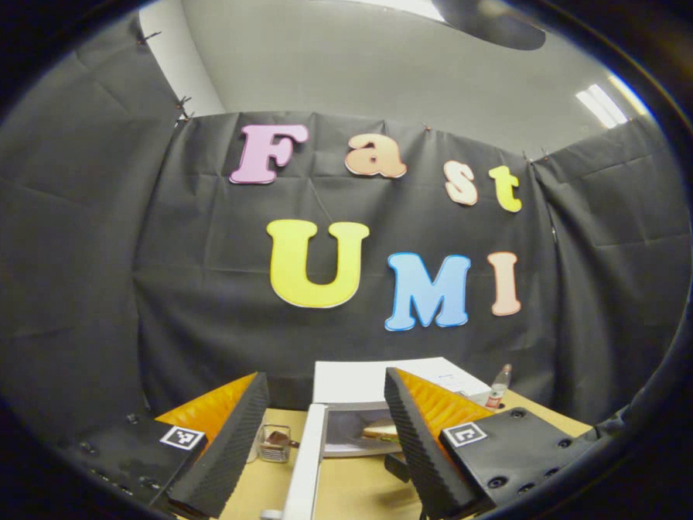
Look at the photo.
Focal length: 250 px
- nearest to cam (the spot at [138, 371]|the spot at [260, 140]): the spot at [138, 371]
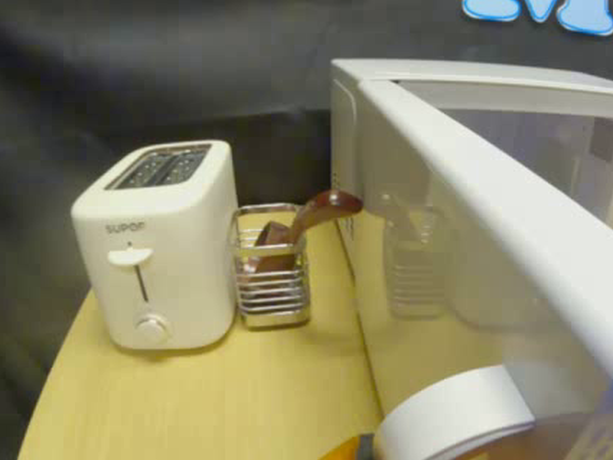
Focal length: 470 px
- nearest to cam (the spot at [556, 110]|the spot at [113, 98]): the spot at [556, 110]
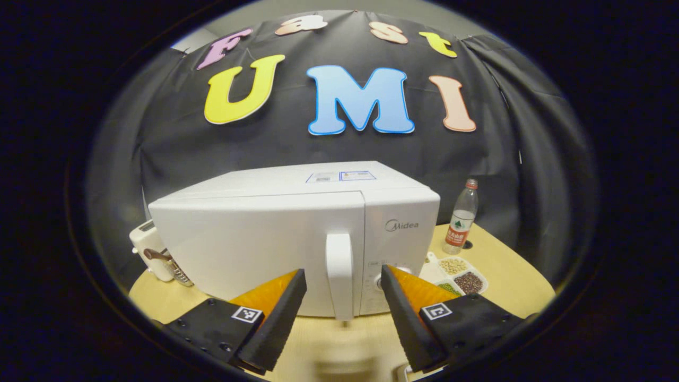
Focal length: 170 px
- nearest to cam (the spot at [397, 81]|the spot at [317, 321]): the spot at [317, 321]
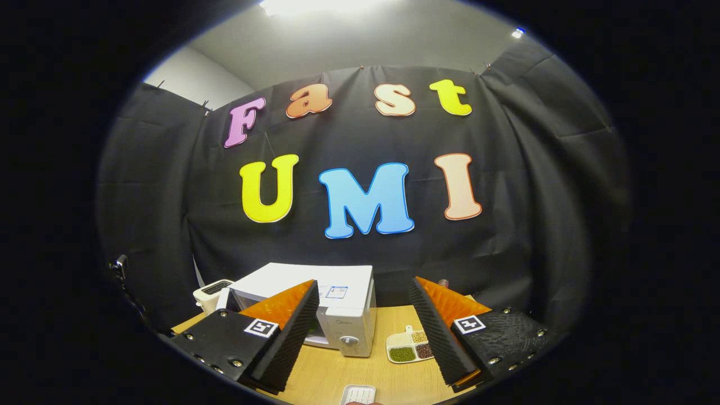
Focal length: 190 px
- nearest to cam (the spot at [356, 256]|the spot at [462, 309]): the spot at [462, 309]
